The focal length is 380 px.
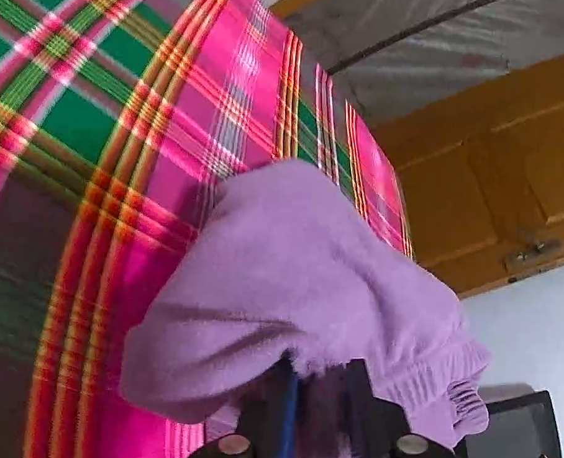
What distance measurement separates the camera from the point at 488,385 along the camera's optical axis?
1.00m

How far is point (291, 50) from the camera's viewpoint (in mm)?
458

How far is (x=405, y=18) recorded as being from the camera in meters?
1.39

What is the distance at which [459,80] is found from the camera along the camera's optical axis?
157.5 cm

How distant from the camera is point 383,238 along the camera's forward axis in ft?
1.55

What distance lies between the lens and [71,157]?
0.527 ft

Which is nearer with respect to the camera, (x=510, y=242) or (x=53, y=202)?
(x=53, y=202)

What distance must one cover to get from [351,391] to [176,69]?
0.795 ft

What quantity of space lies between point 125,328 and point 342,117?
1.462 feet

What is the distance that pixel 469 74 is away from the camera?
1.53 meters

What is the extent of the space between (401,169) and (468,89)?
1.910 feet

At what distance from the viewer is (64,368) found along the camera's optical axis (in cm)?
12.3

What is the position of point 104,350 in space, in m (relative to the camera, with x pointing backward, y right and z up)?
(-0.141, -0.076, -0.048)

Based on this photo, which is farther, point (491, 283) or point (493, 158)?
point (493, 158)

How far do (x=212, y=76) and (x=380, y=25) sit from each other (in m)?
1.45

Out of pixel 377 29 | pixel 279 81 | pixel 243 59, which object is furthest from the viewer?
pixel 377 29

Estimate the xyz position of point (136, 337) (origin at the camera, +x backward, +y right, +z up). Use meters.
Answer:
(-0.131, -0.055, -0.039)

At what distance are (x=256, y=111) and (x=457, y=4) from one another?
148.9cm

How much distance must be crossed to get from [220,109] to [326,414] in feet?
0.77

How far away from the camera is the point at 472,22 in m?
1.33

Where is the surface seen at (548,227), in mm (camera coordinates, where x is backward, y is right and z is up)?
(-916, 776, 24)

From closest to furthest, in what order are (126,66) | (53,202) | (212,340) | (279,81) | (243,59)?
(212,340) < (53,202) < (126,66) < (243,59) < (279,81)

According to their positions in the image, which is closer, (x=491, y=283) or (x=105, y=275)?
(x=105, y=275)
